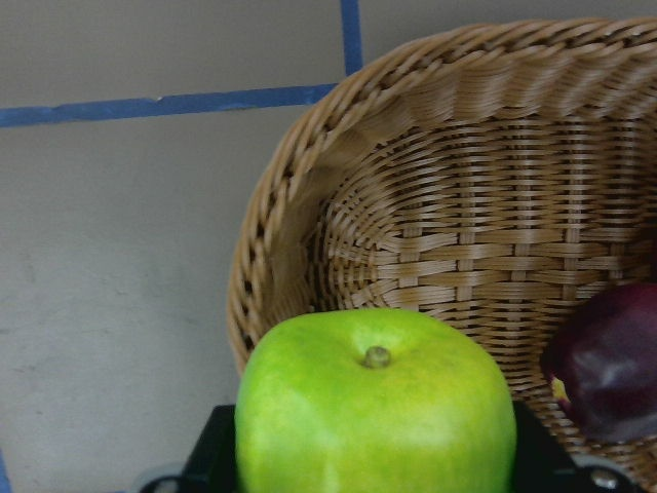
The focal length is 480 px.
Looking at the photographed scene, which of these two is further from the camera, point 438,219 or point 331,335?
point 438,219

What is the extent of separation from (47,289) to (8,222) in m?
0.042

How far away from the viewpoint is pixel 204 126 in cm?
26.1

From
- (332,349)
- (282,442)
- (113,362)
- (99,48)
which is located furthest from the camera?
(113,362)

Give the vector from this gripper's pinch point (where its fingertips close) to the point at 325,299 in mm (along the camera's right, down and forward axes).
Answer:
(-14, -27, 115)

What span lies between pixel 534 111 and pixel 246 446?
230 mm

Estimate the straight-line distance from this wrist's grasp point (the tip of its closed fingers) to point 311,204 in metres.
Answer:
0.121

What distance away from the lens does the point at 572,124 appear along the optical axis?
0.892 ft

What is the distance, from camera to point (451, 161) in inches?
10.43

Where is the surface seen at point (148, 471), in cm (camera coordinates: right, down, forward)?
(-11.4, 14.2, 29.9)

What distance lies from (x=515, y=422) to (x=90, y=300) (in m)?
0.238

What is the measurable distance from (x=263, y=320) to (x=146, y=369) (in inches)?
4.42

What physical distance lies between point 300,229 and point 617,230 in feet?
0.624

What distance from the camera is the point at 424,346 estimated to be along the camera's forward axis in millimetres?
149

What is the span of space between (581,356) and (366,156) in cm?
15.3

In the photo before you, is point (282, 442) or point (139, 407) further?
point (139, 407)

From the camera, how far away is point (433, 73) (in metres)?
0.200

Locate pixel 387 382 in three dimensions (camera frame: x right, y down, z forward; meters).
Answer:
(0.016, 0.038, 0.134)

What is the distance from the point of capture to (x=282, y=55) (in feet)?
0.844

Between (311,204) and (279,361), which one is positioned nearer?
(279,361)

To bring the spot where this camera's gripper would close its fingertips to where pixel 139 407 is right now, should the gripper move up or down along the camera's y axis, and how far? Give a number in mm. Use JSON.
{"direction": "down", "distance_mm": 40}

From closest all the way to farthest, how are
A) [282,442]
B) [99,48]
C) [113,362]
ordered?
[282,442] < [99,48] < [113,362]

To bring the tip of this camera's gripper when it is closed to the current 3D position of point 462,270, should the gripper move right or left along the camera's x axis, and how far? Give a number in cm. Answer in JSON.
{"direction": "right", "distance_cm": 6.5}

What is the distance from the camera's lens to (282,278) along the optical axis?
9.49 inches

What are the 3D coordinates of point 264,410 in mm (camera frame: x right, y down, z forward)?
(-18, 46, 133)

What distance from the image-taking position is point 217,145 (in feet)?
0.865

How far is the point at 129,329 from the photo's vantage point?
281 millimetres
